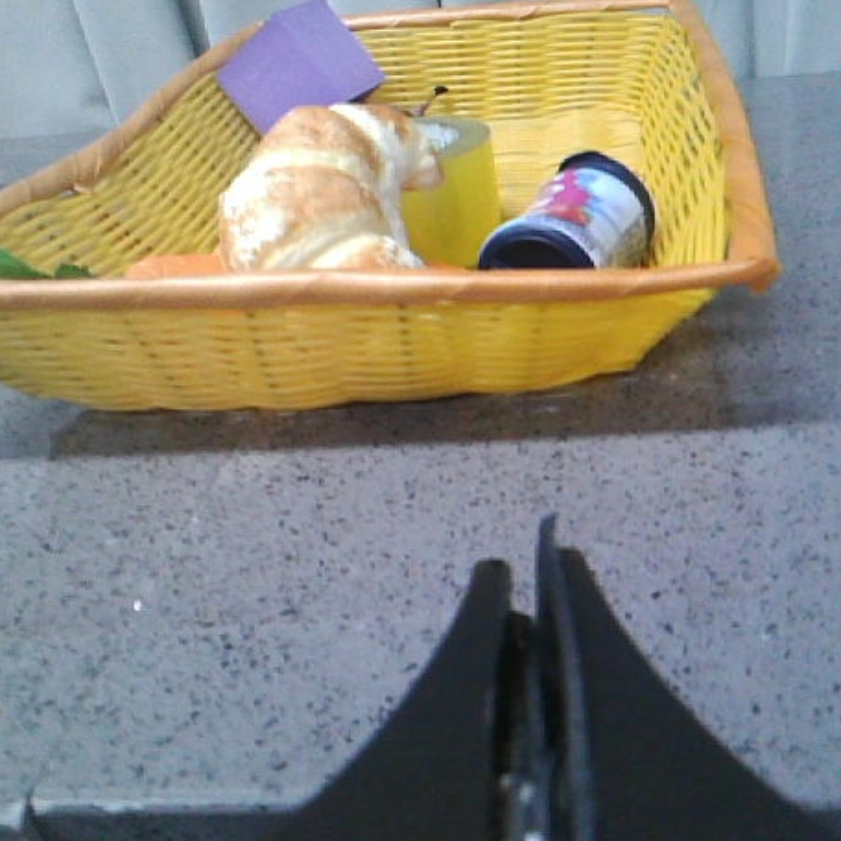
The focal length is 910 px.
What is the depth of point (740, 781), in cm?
6.7
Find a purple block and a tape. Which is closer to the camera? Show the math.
Purple block: at (305, 58), depth ≈ 51.3 cm
Tape: at (456, 214), depth ≈ 38.3 cm
Comparison: 38.3 < 51.3
Closer to the camera: tape
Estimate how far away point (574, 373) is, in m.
0.31
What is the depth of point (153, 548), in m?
0.26
